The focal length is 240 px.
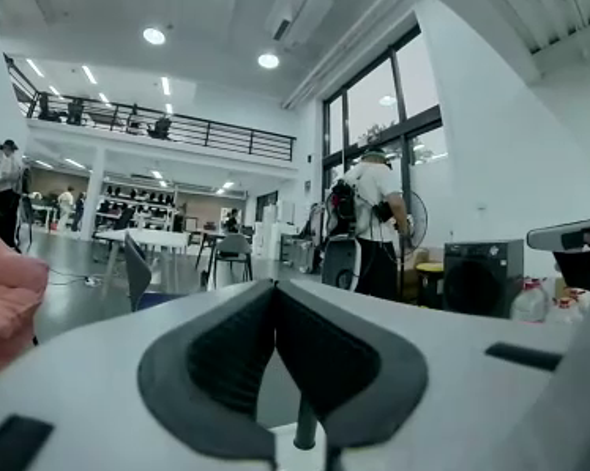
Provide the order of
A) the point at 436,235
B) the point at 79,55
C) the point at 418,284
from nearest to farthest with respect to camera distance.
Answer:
the point at 418,284
the point at 436,235
the point at 79,55

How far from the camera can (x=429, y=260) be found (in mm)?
3122

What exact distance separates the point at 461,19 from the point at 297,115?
5.158 metres

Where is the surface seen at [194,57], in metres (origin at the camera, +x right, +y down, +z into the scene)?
(-2.645, -4.607, 4.715)

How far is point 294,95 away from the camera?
565.7 centimetres

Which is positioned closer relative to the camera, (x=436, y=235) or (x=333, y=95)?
(x=436, y=235)

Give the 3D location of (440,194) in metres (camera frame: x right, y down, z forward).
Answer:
(2.068, -0.476, 3.119)

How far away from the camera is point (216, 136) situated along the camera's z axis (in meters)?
5.550

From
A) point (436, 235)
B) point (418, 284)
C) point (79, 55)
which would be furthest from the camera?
point (79, 55)

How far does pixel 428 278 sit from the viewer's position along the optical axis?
2.667 meters

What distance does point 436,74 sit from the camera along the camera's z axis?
99.49 inches

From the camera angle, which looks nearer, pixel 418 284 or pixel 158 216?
pixel 418 284

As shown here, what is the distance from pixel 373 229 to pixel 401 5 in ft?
12.864

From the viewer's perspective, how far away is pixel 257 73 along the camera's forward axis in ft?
18.058

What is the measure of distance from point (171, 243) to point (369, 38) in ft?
15.525

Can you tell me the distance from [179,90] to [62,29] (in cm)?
383.0

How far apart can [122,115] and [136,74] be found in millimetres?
1320

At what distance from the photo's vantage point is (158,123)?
500.7 cm

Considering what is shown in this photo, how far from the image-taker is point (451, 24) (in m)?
2.087

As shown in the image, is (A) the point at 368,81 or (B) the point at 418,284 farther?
(A) the point at 368,81

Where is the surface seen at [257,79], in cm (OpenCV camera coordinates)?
(-99.6, -435.8, 563.5)

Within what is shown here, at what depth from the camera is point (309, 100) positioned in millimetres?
5762

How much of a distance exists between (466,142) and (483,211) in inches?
32.72
